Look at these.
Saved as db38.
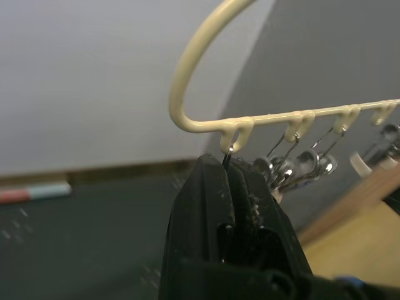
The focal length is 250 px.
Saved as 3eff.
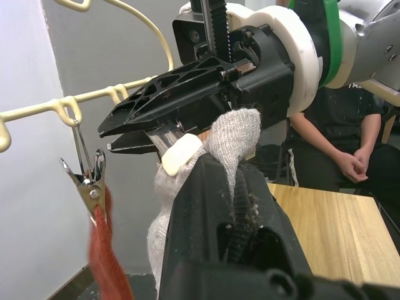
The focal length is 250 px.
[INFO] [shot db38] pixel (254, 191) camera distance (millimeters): 73
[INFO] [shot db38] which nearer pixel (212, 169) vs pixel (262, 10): pixel (212, 169)
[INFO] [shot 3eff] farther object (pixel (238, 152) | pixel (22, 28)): pixel (22, 28)
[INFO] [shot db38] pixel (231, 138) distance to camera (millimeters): 96
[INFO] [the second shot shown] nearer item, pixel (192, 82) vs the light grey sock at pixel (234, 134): light grey sock at pixel (234, 134)
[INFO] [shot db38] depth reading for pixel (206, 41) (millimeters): 76
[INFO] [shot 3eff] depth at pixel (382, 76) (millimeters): 165
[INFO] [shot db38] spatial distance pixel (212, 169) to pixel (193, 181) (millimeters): 8
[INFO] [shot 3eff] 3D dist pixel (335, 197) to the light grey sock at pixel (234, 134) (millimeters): 437
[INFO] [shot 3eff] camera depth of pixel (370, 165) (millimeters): 935
